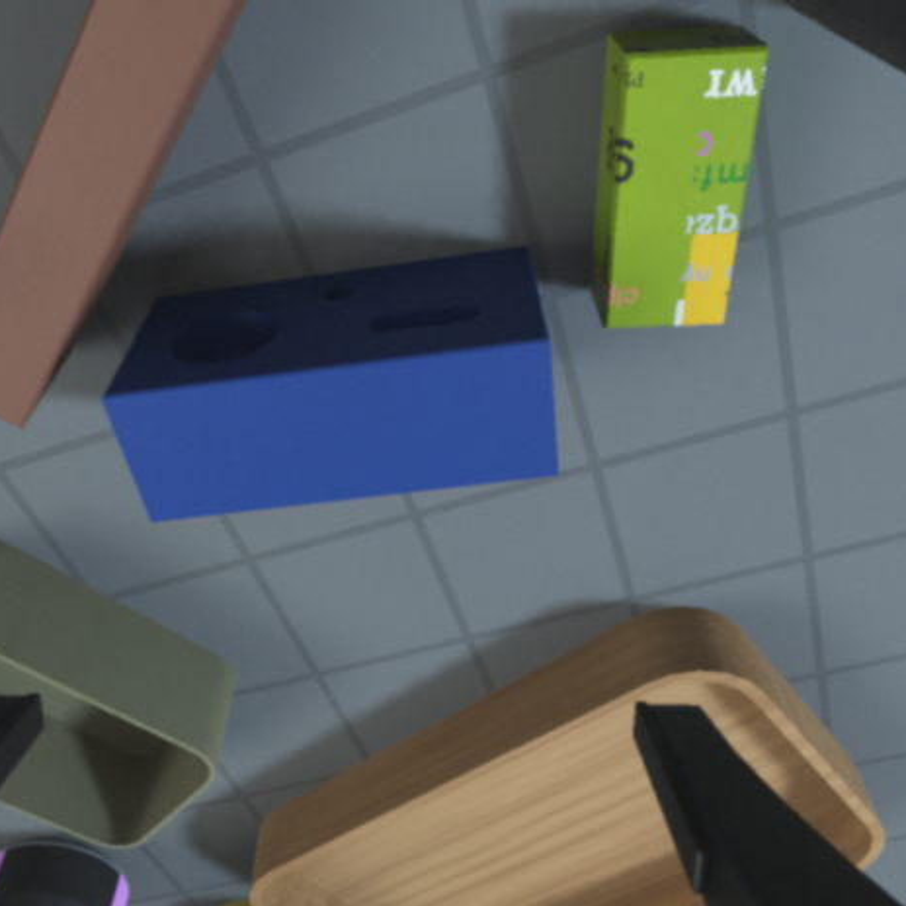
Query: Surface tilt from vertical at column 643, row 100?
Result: 90°.
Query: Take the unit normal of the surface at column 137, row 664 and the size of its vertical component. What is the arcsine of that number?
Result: 0°.
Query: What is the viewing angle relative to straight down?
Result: 34°.
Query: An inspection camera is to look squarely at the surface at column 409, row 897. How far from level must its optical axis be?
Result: 90°.
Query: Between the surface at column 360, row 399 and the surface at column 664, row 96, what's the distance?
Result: 3.0 in.
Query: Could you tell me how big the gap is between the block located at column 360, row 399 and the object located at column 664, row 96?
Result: 0.5 in.
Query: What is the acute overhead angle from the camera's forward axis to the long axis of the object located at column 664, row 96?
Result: 1°.
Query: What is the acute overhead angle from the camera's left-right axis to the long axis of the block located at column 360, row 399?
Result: 7°.
